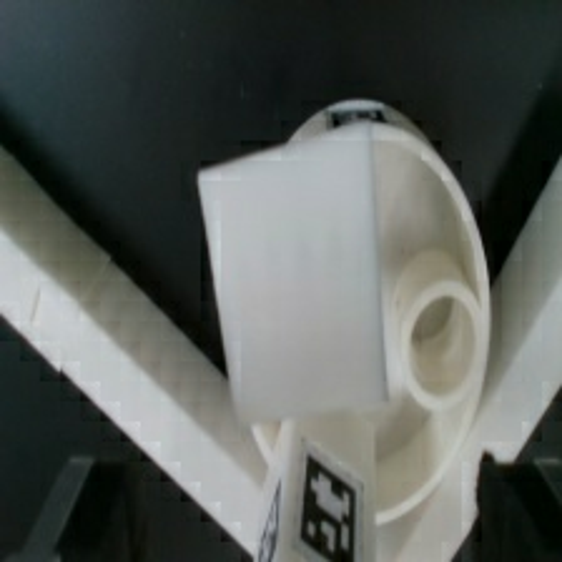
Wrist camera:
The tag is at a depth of 5.4 inches.
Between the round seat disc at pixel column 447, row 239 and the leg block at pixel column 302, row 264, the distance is 4.1 inches.
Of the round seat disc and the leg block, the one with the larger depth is the round seat disc.
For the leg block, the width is 1.3 inches.
